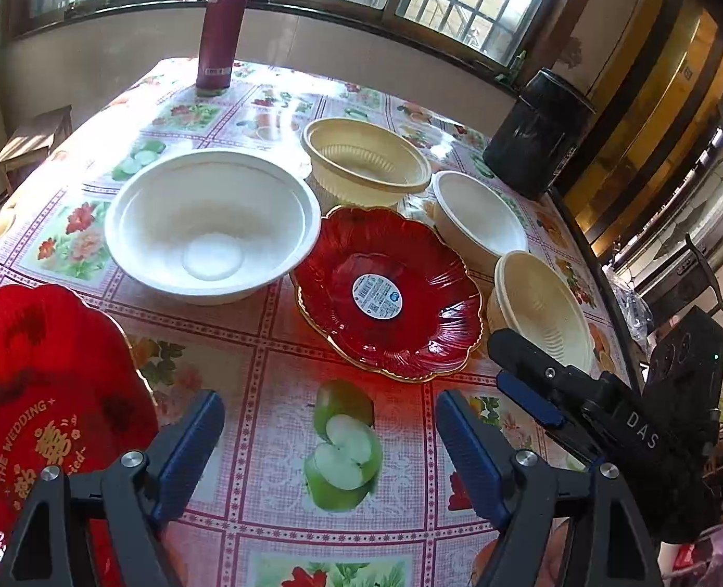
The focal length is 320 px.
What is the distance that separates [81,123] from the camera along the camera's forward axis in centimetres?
97.0

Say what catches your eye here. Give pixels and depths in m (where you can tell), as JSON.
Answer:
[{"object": "big white bowl", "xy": [212, 225], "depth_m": 0.249}, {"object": "small white bowl", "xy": [480, 218], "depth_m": 0.376}, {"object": "black bin", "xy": [537, 132], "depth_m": 0.462}, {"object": "tall purple bottle", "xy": [221, 33]}]

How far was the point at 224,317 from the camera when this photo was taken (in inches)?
8.26

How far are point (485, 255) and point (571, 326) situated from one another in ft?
0.444

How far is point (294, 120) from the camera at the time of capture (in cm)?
41.6

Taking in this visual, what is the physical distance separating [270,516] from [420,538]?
0.097 m

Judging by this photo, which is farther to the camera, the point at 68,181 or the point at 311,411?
the point at 68,181

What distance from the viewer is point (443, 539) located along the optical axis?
0.164 meters

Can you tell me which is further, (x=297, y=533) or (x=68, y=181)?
(x=68, y=181)

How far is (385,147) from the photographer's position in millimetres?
375

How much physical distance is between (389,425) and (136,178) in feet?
0.849

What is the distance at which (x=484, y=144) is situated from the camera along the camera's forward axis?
63.2cm

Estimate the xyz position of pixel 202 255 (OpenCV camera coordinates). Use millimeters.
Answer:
(-125, -32, 231)

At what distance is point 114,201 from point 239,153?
0.367 ft

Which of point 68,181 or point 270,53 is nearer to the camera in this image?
point 68,181

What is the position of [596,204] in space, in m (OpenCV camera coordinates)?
(1.135, -0.430, 1.192)

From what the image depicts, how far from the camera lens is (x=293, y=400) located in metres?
0.194

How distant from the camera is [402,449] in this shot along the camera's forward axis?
196mm
